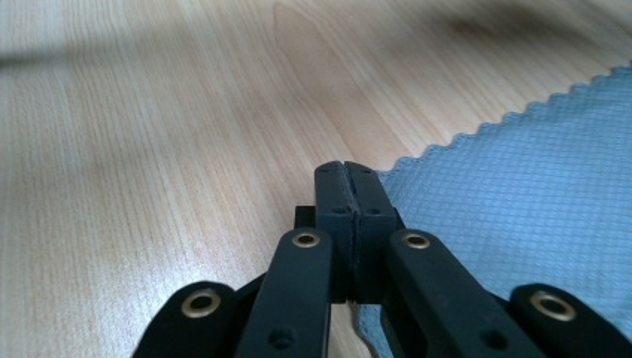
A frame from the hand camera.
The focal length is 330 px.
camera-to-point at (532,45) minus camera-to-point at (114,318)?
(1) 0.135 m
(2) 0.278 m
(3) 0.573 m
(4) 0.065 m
(4) 0.065 m
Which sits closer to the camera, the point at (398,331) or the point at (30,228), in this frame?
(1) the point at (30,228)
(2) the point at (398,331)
(2) the point at (398,331)
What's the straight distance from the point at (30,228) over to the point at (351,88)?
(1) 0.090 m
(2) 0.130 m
(2) 0.130 m
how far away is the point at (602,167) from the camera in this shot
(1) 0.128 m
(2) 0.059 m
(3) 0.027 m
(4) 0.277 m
(1) 0.128 m
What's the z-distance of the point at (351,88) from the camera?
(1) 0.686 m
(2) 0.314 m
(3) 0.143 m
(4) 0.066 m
(3) 0.143 m
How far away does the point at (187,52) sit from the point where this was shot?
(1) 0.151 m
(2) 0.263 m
(1) 0.151 m
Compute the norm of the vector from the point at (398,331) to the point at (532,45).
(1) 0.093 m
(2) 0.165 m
(2) 0.165 m
